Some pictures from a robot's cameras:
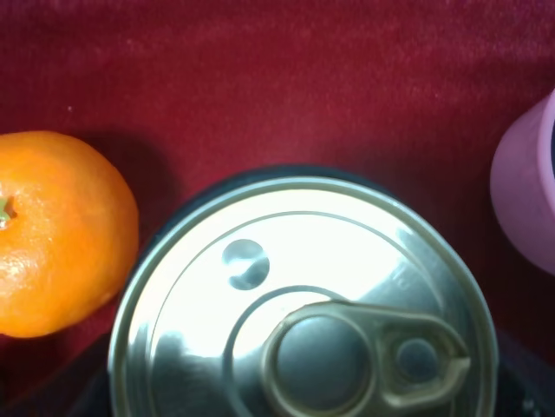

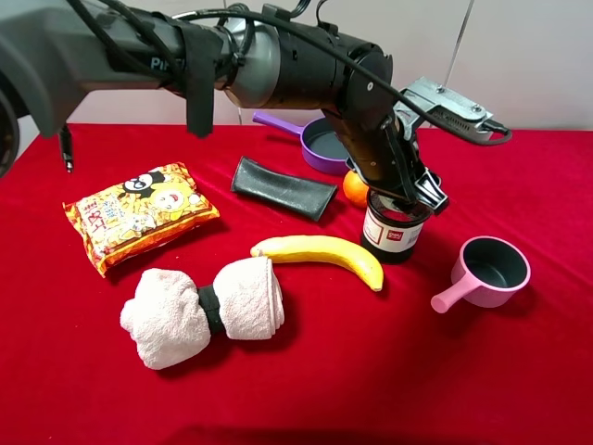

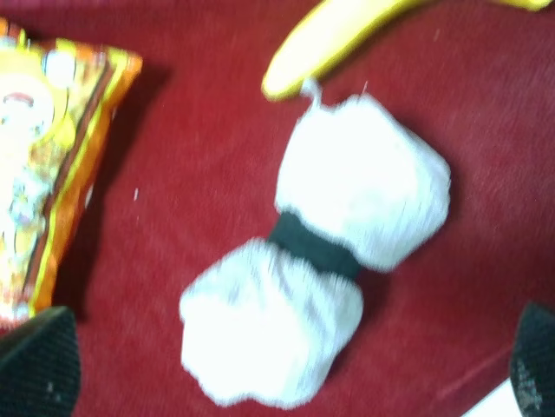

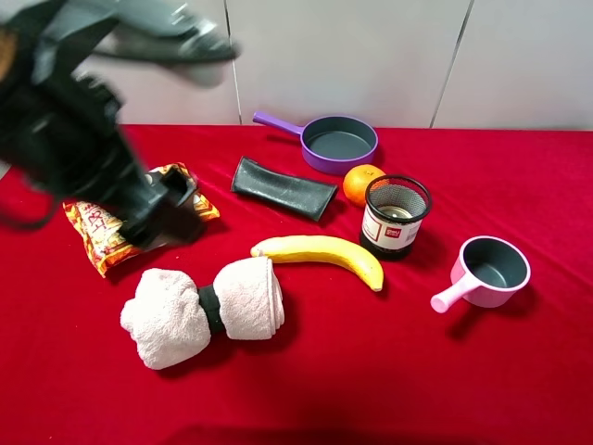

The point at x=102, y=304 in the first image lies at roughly twenty centimetres from the camera.
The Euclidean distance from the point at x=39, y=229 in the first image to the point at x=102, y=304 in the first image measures four centimetres.
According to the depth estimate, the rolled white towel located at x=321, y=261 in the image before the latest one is twenty-eight centimetres from the camera.
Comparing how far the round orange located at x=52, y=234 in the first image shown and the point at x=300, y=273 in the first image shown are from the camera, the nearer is the point at x=300, y=273 in the first image shown.
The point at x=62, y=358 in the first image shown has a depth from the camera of twenty-two centimetres.
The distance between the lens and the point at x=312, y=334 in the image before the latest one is twenty-seven centimetres.
